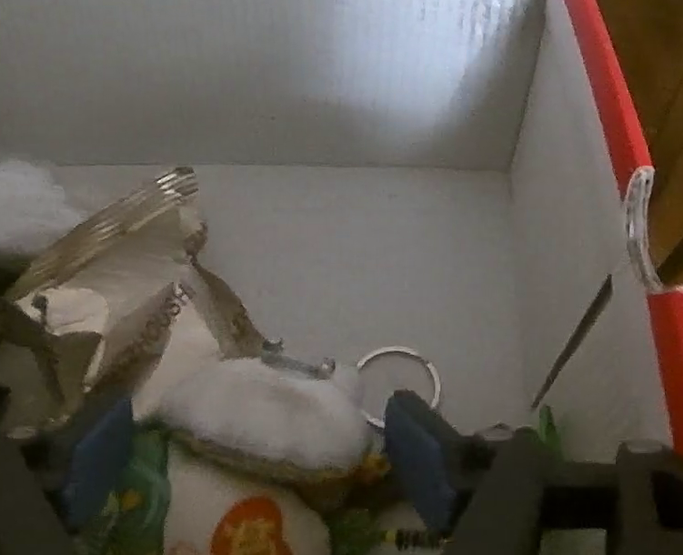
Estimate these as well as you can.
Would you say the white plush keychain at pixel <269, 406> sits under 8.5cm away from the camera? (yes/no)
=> No
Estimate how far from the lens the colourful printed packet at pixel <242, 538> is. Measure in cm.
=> Approximately 14.9cm
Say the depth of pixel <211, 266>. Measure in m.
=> Approximately 0.243m
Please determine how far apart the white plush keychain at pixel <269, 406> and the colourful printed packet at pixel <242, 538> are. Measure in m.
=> Approximately 0.032m
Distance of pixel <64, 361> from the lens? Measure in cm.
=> Approximately 18.0cm
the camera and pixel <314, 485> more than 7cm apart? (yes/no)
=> Yes
